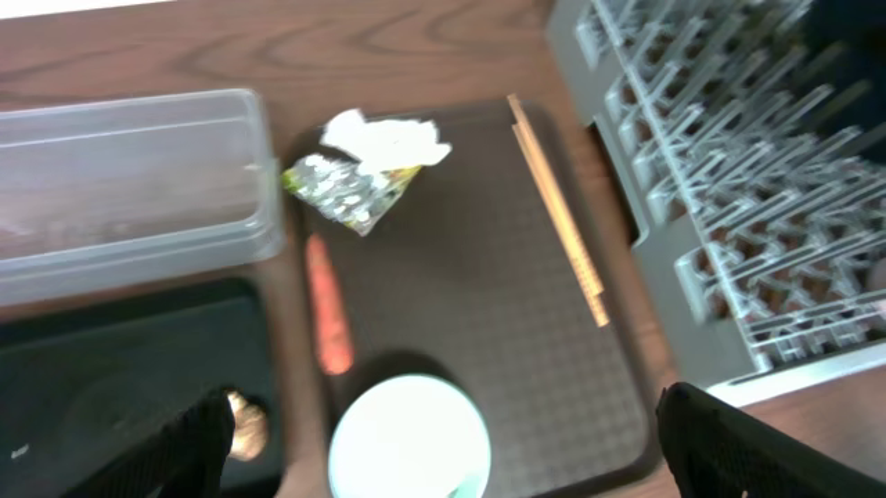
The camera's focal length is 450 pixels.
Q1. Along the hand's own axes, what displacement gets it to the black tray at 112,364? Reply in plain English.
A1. Shift 28.8 cm left, 18.7 cm down and 23.0 cm forward.

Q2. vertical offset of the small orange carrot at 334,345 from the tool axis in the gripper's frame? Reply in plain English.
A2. Go 16.9 cm down.

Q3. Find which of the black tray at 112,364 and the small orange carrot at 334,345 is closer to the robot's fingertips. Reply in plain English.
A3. closer: the small orange carrot

